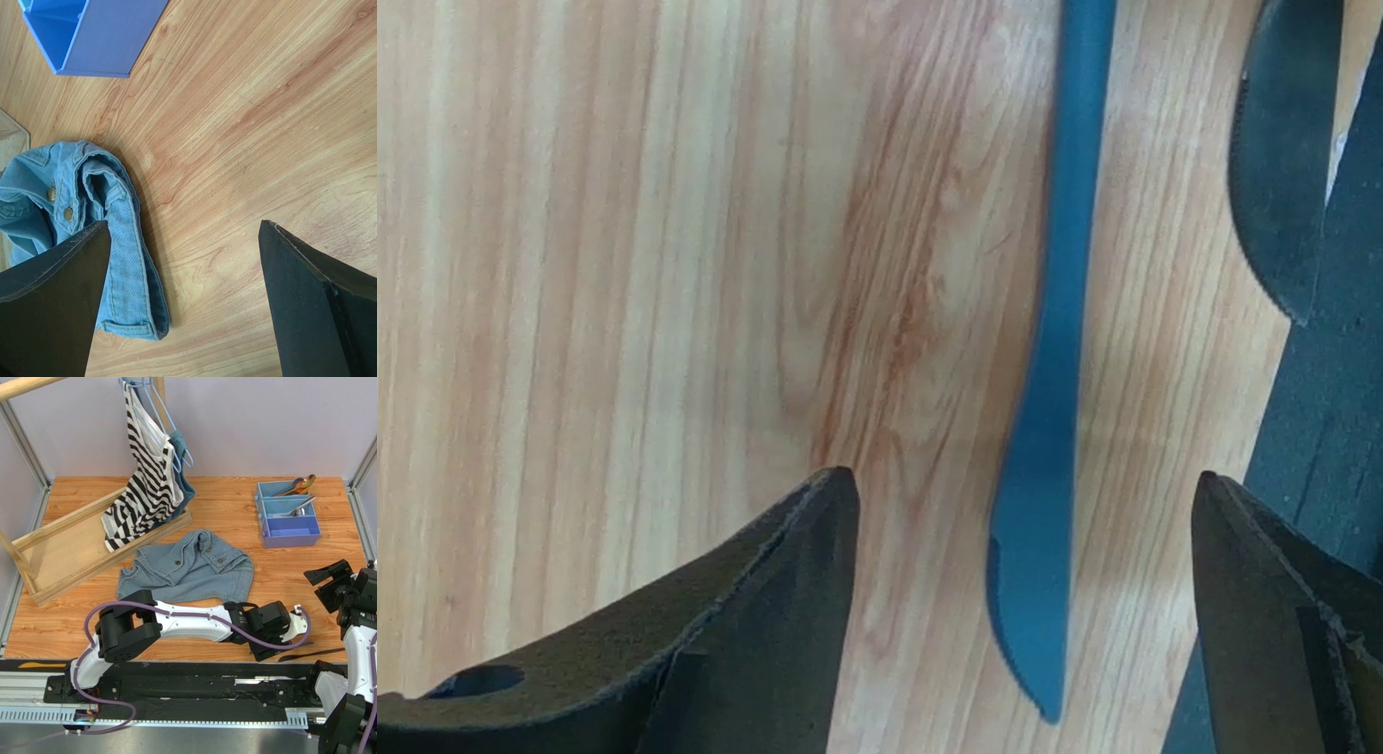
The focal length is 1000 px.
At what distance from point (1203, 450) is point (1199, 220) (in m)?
0.038

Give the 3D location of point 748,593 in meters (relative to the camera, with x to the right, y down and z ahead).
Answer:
(-0.012, 0.021, 0.099)

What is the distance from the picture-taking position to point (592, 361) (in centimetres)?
16.6

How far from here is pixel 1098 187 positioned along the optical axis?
0.150m

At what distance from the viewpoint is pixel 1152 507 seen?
162 millimetres

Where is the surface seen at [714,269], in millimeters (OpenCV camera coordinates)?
(-25, -17, 161)

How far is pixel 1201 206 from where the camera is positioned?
0.490ft

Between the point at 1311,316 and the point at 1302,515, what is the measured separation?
3.6 centimetres

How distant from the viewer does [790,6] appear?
5.90 inches

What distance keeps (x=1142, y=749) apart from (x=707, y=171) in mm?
123

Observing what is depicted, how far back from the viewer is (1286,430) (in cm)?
15.9

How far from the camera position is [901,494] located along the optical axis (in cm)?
16.6

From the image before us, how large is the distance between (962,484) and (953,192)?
48 mm

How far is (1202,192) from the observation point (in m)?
0.149

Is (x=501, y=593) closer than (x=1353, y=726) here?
No

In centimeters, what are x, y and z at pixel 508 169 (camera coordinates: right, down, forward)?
(-5.5, -3.2, 16.1)

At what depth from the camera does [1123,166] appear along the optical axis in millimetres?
149

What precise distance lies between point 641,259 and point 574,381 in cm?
2.3

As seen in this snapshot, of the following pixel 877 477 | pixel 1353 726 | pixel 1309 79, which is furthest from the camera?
pixel 877 477

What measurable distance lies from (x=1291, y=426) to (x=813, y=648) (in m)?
0.089

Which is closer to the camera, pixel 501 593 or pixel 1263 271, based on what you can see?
pixel 1263 271

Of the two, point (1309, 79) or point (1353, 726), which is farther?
point (1309, 79)

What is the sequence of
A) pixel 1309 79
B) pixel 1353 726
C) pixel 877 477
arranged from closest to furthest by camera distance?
1. pixel 1353 726
2. pixel 1309 79
3. pixel 877 477
